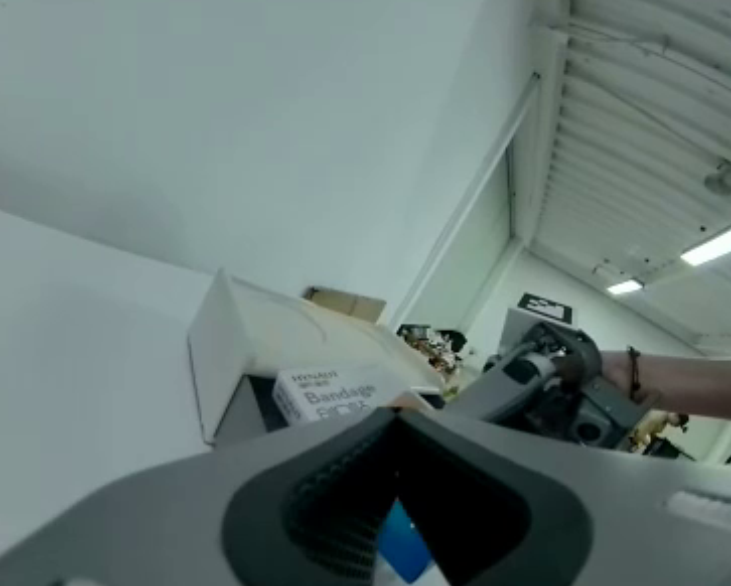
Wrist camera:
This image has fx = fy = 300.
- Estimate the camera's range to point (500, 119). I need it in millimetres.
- I'd say 1476 mm.
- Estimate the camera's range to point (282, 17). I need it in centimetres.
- That's 41.8 cm.
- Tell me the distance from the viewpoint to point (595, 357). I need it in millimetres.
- It's about 208 mm away.
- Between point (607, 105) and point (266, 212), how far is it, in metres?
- Estimated: 2.376 m.
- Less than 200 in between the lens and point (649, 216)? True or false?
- true
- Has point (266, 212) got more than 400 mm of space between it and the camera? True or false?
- true
